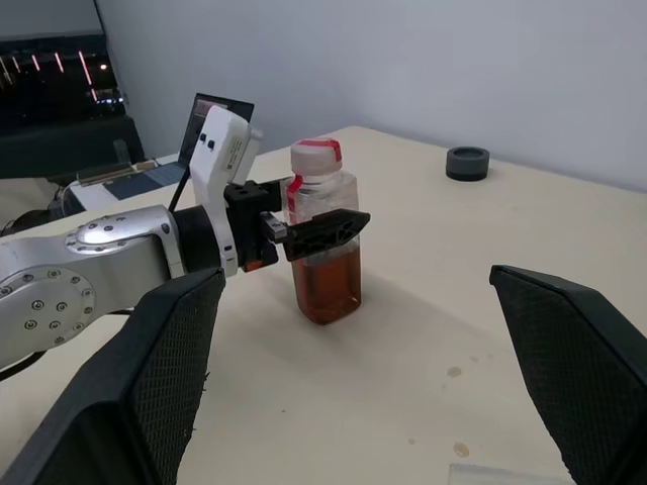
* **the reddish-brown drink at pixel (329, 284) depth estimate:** 13.2 inches
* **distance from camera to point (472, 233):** 18.4 inches
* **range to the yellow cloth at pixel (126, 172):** Not in this picture
